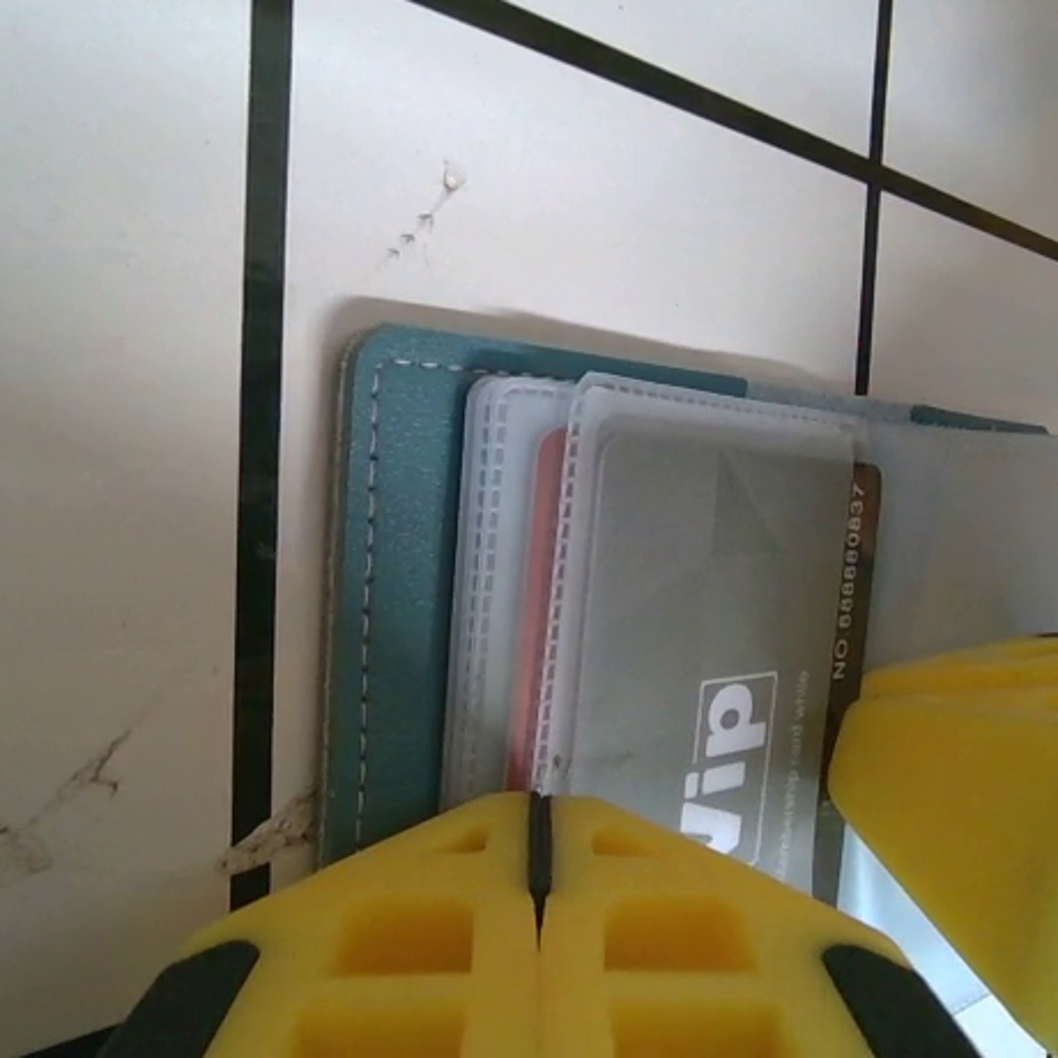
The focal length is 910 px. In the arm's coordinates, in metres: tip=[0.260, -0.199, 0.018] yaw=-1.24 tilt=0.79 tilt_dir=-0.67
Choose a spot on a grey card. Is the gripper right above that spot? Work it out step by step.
Grey card: at (718, 530)
Spot straight below the gripper: (473, 808)
Error right in the picture ≈ 0.023 m
Error up in the picture ≈ 0.031 m
Picture right, in the arm's axes = (cos(yaw), sin(yaw)) = (cos(-1.24), sin(-1.24)) = (0.325, -0.946)
Picture up, in the arm's axes = (-sin(yaw), cos(yaw)) = (0.946, 0.325)
Move = error right · picture right + error up · picture up = 0.023 · (0.325, -0.946) + 0.031 · (0.946, 0.325) = (0.037, -0.012) m
Target = tip + move = (0.260, -0.199) + (0.037, -0.012) = (0.297, -0.211) m
Length of the move = √(0.037² + (-0.012)²) = 0.039 m
Lined up (within 0.02 m)? 0.039 ≥ 0.02, so no
